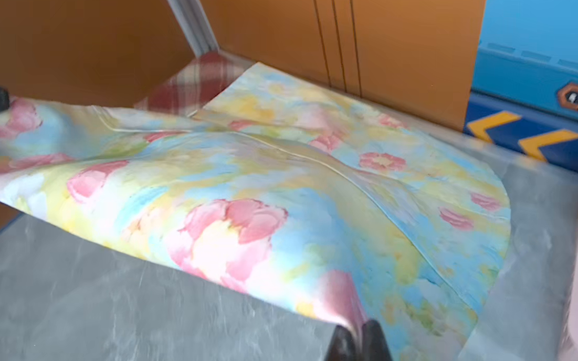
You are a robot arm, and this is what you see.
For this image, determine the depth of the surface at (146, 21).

0.756 m

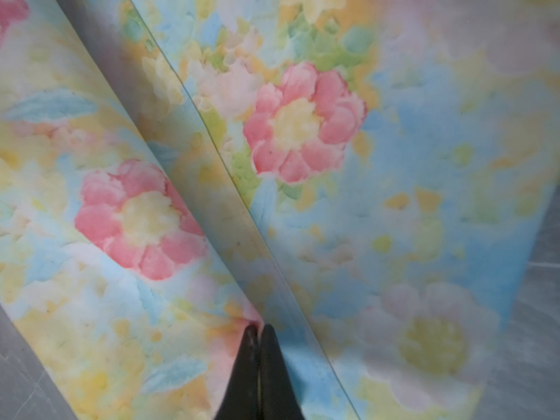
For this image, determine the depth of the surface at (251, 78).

0.103 m

